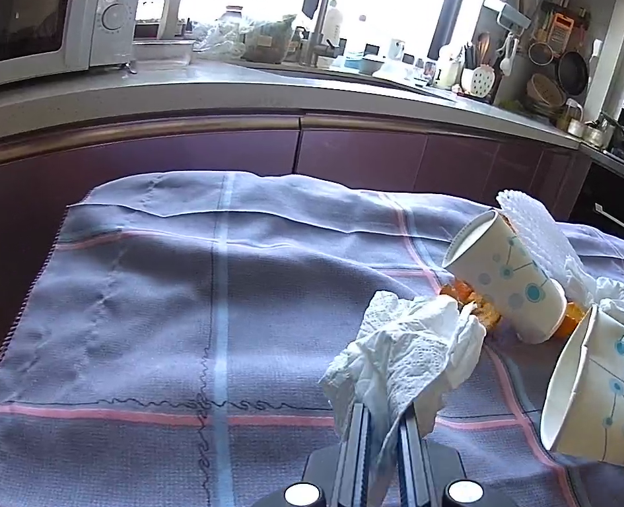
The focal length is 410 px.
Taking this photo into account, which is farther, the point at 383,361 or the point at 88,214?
the point at 88,214

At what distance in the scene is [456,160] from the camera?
0.957 metres

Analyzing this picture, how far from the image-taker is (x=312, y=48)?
43.44 inches

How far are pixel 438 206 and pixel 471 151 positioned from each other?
0.661m

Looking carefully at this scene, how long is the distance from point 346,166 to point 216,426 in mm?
655

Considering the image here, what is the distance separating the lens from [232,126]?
0.585 metres

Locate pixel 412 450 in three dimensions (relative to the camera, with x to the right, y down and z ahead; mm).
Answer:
(23, 46, 85)

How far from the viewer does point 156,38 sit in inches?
31.95

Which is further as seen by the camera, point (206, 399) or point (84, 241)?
point (84, 241)

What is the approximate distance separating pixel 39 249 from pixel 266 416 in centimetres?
48.7

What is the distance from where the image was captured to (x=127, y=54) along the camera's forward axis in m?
0.609

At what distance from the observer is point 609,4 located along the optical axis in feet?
4.665

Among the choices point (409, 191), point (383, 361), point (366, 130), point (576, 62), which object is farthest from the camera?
point (576, 62)

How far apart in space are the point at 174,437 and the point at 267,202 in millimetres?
223

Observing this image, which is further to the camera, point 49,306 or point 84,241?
point 84,241

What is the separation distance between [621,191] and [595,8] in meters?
1.161

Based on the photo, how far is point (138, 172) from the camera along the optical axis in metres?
0.526

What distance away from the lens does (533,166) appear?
1.241 metres

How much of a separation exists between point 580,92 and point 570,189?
72.1cm

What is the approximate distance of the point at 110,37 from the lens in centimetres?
56.9

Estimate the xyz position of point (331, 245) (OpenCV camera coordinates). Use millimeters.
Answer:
(15, -6, 319)

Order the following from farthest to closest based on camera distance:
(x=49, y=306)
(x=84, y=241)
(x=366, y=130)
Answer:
(x=366, y=130) → (x=84, y=241) → (x=49, y=306)

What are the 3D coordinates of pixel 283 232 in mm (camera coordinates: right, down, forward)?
(-22, -16, 315)
